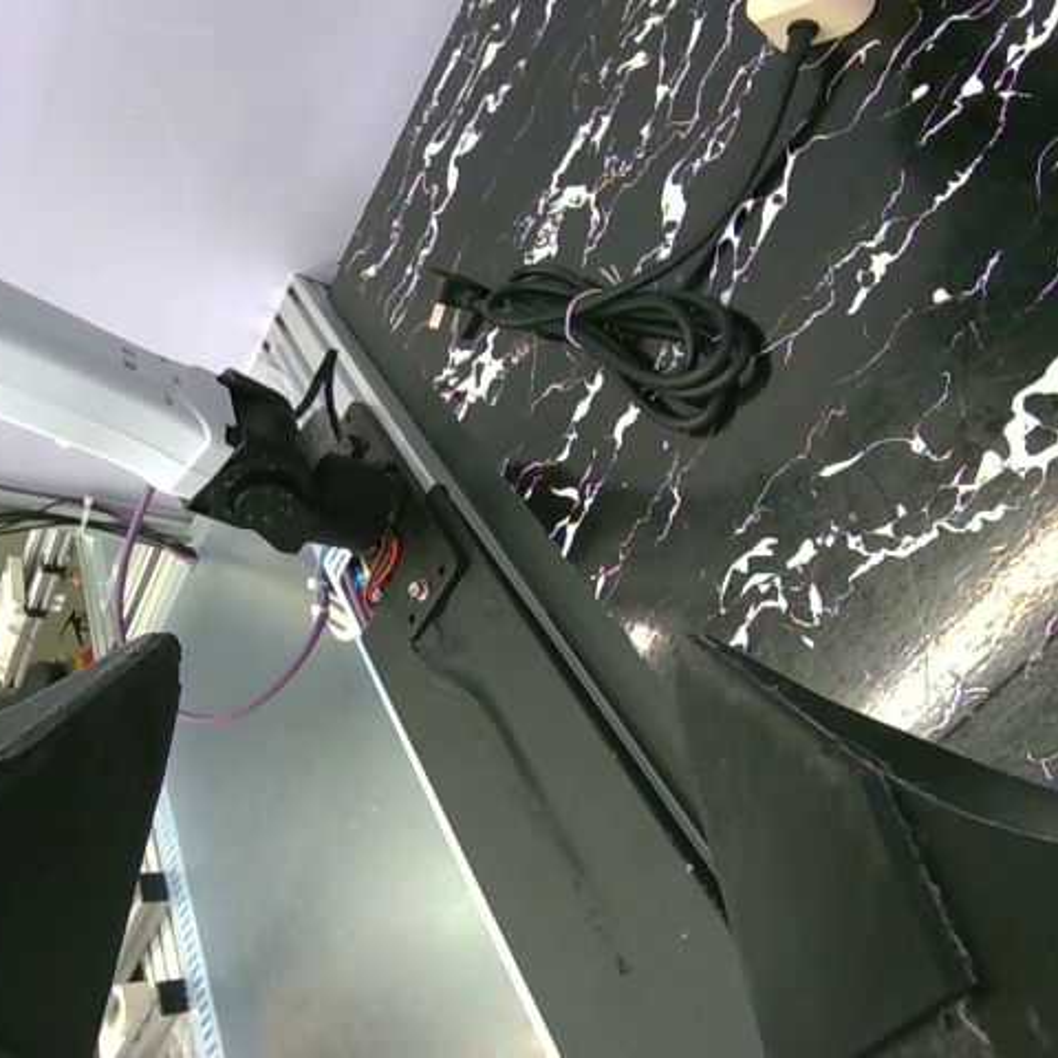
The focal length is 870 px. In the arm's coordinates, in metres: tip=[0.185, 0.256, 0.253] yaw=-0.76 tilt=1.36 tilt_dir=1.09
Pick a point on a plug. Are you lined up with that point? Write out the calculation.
Plug: at (457, 296)
Where the gripper would land if it went straight down: (995, 741)
Error right in the picture ≈ -0.237 m
Error up in the picture ≈ 0.299 m
Picture right, in the arm's axes = (cos(yaw), sin(yaw)) = (cos(-0.76), sin(-0.76)) = (0.725, -0.689)
Picture up, in the arm's axes = (-sin(yaw), cos(yaw)) = (0.689, 0.725)
Move = error right * picture right + error up * picture up = -0.237 * (0.725, -0.689) + 0.299 * (0.689, 0.725) = (0.034, 0.380) m
Goal = tip + move = (0.185, 0.256) + (0.034, 0.380) = (0.219, 0.636) m
Length of the move = sqrt(0.034^2 + 0.380^2) = 0.382 m
Lined up (within 0.02 m)? 0.382 >= 0.02, so no
